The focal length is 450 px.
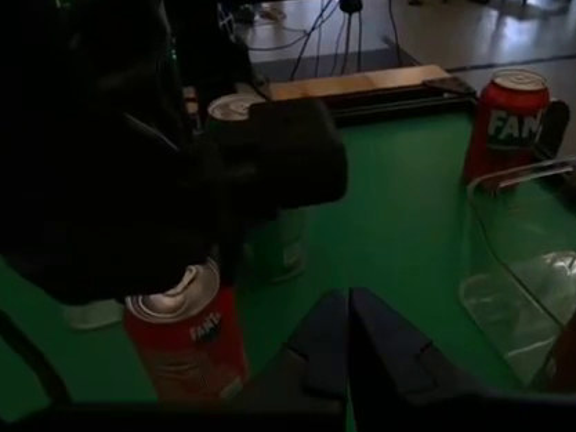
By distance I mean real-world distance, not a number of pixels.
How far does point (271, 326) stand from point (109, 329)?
0.460 ft

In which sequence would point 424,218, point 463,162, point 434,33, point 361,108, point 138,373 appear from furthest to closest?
point 434,33 > point 361,108 > point 463,162 > point 424,218 > point 138,373

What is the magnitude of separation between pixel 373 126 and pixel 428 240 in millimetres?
247

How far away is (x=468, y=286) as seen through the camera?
405 millimetres

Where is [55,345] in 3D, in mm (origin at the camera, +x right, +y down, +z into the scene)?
(-196, 110, 375)

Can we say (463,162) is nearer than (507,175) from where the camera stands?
No

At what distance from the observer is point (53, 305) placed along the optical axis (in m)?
0.41

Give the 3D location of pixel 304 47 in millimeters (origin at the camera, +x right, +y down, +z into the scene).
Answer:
(114, -1149, 3095)

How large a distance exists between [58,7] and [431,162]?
1.723 feet

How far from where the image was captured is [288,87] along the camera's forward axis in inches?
29.97

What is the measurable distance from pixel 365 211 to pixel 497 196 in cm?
15.4

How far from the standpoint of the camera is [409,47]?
3256 millimetres

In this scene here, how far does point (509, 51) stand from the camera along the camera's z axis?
10.324 ft

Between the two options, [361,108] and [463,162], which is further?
[361,108]

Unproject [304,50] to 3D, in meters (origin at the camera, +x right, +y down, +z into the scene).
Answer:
(0.116, -1.142, 3.127)

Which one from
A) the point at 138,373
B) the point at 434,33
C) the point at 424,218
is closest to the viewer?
the point at 138,373

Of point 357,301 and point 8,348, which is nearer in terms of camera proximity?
point 357,301

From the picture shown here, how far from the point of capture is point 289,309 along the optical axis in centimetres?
39.6

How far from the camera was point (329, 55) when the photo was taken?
3.10m

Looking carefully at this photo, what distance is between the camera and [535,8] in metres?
3.82

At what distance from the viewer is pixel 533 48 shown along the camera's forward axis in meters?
3.17

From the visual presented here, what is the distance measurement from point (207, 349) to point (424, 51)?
334.8 cm

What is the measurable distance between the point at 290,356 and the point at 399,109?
64.6 cm
